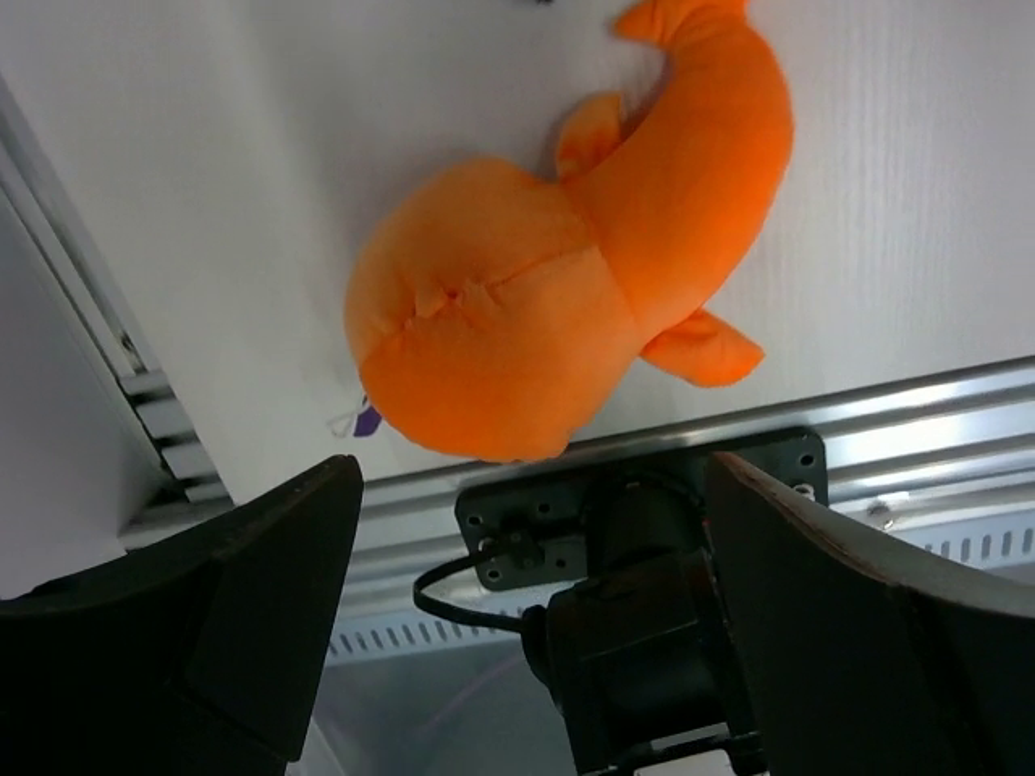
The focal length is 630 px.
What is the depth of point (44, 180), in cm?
29.9
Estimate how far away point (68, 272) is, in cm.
32.9
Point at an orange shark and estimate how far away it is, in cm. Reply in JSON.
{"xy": [508, 295], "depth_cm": 20.5}
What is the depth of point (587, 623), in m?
0.240
